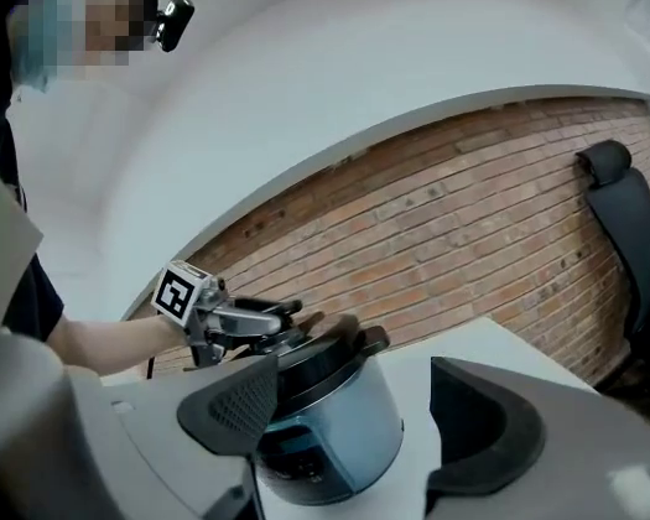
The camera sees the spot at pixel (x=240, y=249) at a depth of 81.4 cm.
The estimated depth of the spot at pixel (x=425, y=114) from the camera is 45.8 cm.
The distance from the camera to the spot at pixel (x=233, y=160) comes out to 66.7 cm.
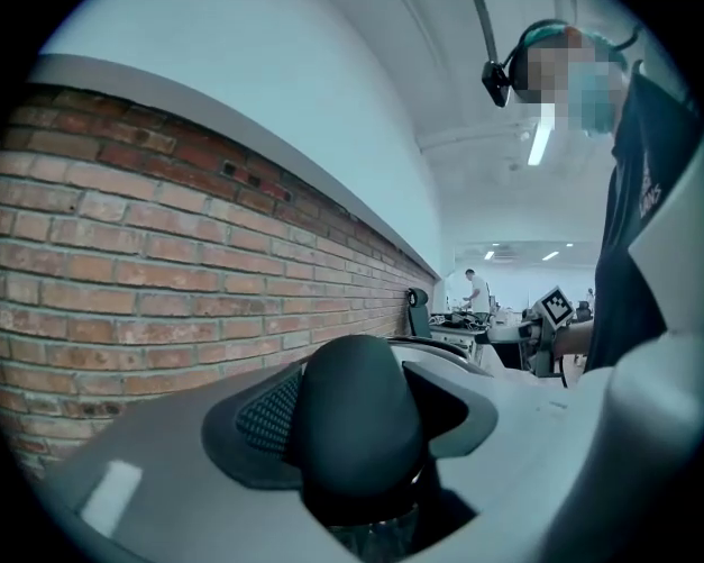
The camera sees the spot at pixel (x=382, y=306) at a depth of 107.6 cm.
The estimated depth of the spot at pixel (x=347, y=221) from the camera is 75.4 cm.
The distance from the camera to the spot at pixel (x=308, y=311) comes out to 57.9 cm.
